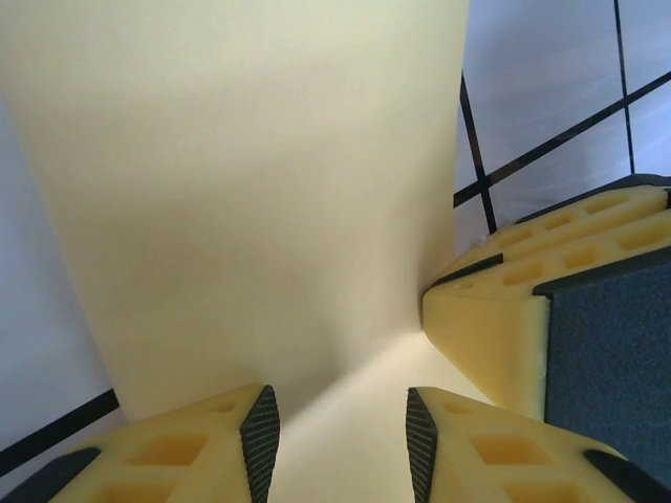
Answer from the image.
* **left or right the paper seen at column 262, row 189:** Left
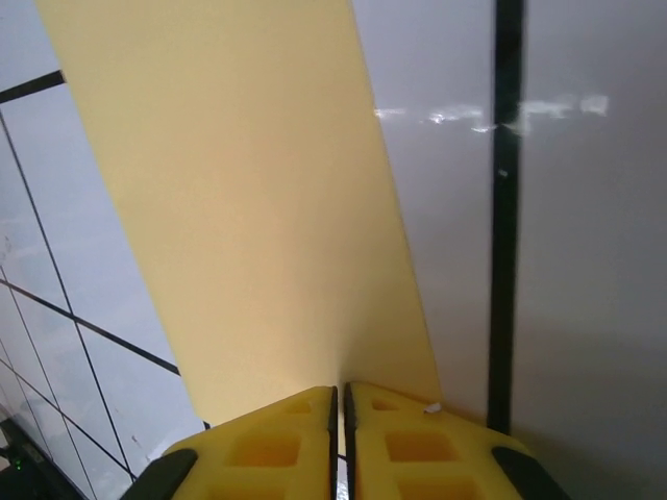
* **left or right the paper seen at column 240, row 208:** Left
